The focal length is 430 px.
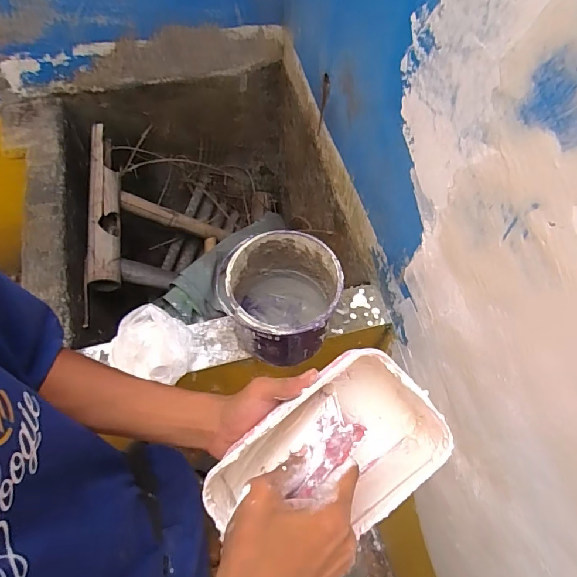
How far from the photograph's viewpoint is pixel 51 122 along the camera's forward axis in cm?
113.4

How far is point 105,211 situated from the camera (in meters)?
1.099

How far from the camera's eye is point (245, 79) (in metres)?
1.270

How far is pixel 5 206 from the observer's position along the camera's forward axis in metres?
1.355

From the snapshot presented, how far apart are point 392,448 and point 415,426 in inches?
1.18

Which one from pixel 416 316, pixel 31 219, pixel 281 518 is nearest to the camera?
pixel 281 518

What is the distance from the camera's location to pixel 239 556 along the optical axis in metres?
0.256

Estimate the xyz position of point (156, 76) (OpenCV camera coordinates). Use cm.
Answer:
(-36.5, -58.6, 118.3)

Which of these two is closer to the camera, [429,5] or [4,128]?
[429,5]

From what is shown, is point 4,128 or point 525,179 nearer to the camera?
point 525,179

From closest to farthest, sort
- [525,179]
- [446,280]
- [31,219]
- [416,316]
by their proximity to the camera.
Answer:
[525,179], [446,280], [416,316], [31,219]

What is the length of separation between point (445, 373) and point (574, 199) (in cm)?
37.2

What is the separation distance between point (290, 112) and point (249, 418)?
3.887 ft

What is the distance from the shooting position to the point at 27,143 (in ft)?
3.534

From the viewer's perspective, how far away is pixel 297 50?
1.203 meters

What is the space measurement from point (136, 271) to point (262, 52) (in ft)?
2.361

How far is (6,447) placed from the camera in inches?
10.80

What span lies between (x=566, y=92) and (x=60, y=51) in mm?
1134

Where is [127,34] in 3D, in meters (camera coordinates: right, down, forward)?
(-0.406, -0.642, 1.080)

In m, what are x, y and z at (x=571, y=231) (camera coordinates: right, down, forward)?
(0.250, -0.051, 0.385)

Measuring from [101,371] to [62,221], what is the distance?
699 mm

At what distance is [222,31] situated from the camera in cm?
115.8

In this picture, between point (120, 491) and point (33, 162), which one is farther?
point (33, 162)
